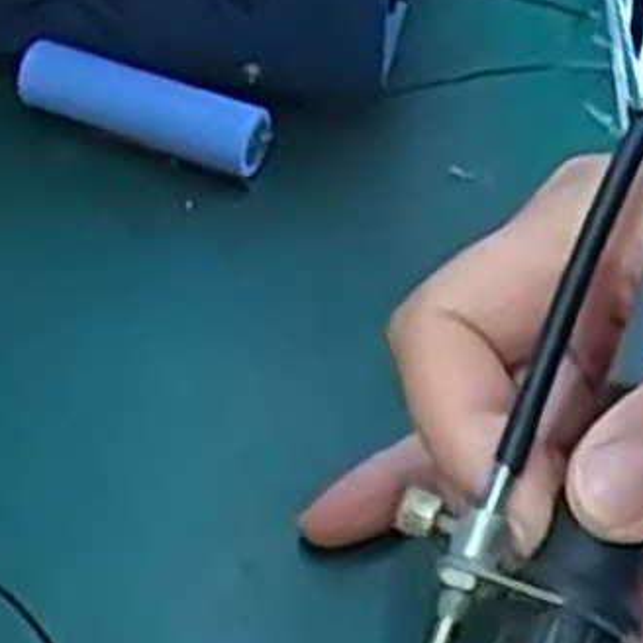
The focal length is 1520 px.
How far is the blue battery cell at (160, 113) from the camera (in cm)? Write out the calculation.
Edges: (17, 67), (269, 151)
True size ≈ 6.9 cm
Size in pixels = √((269 − 17)² + (151 − 67)²) = 266 px
Depth = focal length × true size / size in pixels = 1520 × 6.9 / 266 = 39.4 cm
